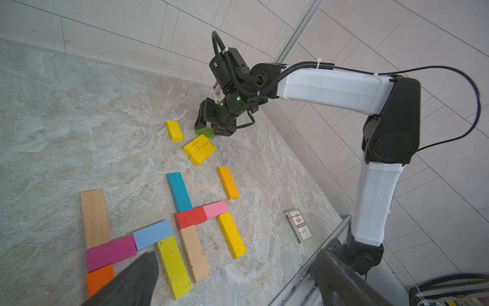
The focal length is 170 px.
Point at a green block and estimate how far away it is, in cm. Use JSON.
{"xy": [206, 131], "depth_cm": 51.4}
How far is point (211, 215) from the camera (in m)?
0.377
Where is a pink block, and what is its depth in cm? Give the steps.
Location: (116, 251)
Endpoints: (107, 243), (114, 263)
Size in pixels = √((114 - 107)² + (263 - 243)²) = 21 px
Physical size ≈ 3.0 cm
Depth = focal length · physical size / size in pixels = 170 · 3.0 / 21 = 24.3 cm
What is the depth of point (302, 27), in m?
0.764
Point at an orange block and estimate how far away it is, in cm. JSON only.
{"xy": [99, 277], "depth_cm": 23.2}
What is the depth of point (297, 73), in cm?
32.9
